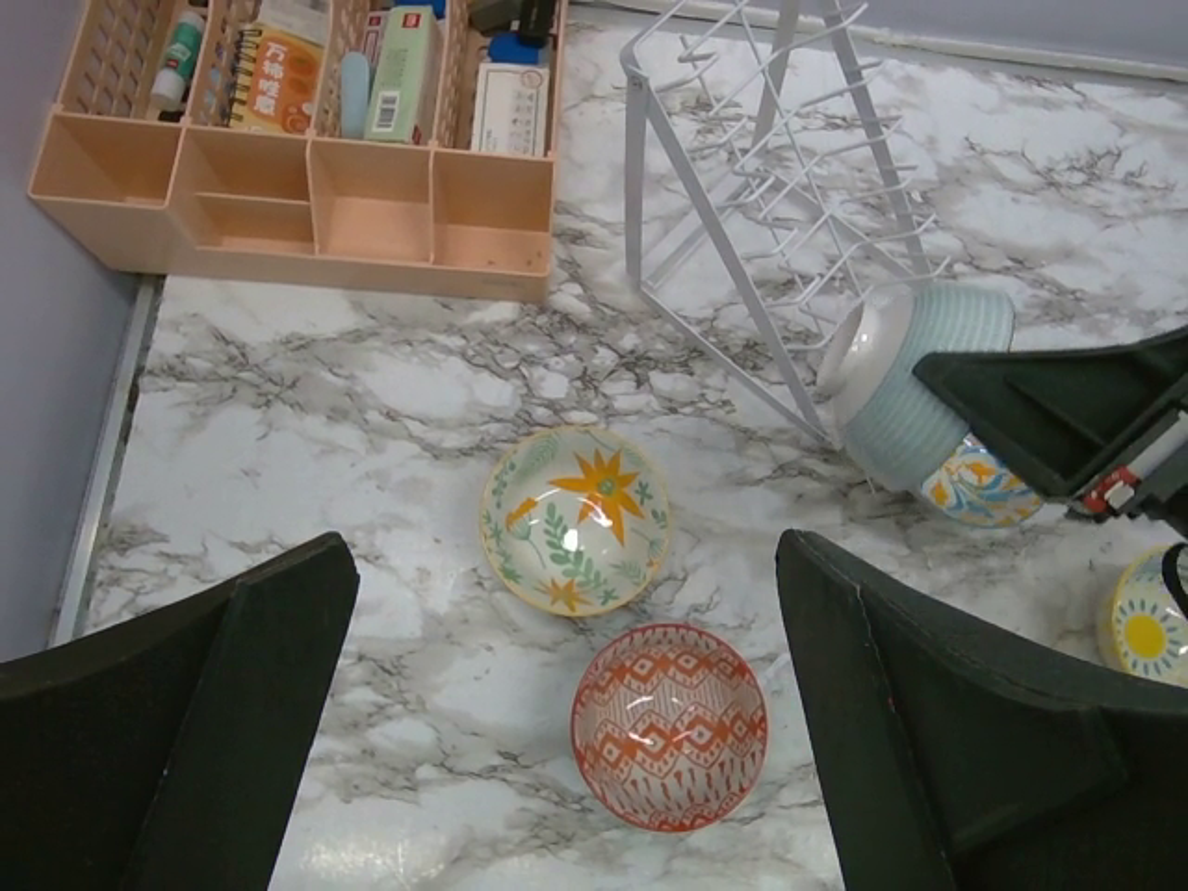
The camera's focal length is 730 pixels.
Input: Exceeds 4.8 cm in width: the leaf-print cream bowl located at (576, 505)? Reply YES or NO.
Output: YES
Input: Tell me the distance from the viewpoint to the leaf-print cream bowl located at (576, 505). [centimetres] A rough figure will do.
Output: 51 cm
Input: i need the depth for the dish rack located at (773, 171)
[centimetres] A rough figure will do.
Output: 60 cm
